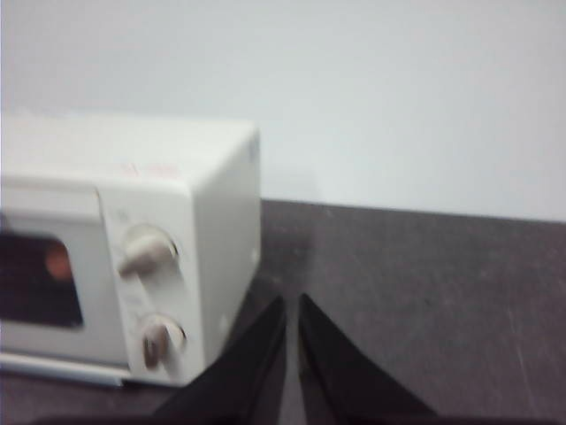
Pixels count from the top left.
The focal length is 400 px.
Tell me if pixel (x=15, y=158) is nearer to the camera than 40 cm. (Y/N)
Y

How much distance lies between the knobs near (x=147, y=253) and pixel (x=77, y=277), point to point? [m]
0.075 m

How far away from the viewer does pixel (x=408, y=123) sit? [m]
0.664 m

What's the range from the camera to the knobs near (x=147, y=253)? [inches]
10.3 in

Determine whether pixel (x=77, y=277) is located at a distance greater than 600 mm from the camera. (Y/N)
N

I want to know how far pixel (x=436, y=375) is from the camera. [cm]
37.8 cm

